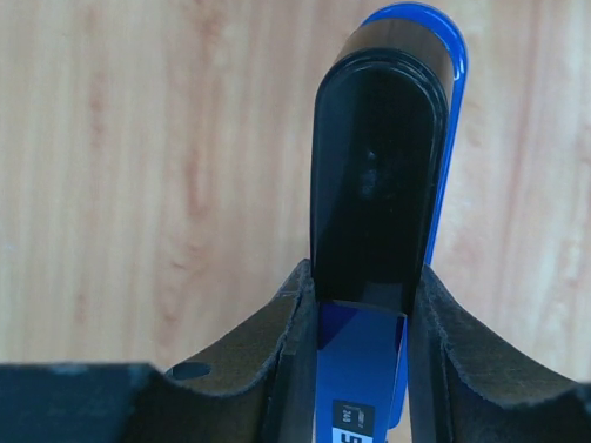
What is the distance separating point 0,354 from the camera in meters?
0.424

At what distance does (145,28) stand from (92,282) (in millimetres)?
194

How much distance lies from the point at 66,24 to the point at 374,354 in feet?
1.217

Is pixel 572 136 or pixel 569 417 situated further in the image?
pixel 572 136

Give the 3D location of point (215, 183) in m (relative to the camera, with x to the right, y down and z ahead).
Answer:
(-0.058, -0.028, 0.391)

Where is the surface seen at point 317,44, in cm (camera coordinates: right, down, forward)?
(1.7, -13.1, 37.3)

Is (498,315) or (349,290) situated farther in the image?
(498,315)

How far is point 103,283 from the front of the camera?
40.9 centimetres

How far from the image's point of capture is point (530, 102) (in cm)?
35.3

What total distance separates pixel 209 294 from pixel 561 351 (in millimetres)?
271

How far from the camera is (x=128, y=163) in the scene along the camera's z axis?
399 millimetres

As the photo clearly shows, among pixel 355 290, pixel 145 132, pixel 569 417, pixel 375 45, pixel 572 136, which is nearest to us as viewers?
pixel 569 417

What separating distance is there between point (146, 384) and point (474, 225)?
0.360 m

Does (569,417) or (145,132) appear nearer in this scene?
(569,417)

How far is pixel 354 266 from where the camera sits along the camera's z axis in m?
0.116

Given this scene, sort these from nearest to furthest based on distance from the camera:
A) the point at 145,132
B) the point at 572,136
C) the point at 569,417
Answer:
the point at 569,417
the point at 572,136
the point at 145,132

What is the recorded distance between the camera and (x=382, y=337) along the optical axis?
131 millimetres

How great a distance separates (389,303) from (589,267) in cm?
30.8

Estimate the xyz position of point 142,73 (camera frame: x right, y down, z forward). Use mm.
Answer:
(-111, -110, 393)

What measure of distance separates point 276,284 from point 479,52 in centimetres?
23.0

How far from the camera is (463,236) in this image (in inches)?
14.46

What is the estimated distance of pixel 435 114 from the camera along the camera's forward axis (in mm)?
93

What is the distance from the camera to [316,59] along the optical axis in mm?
374
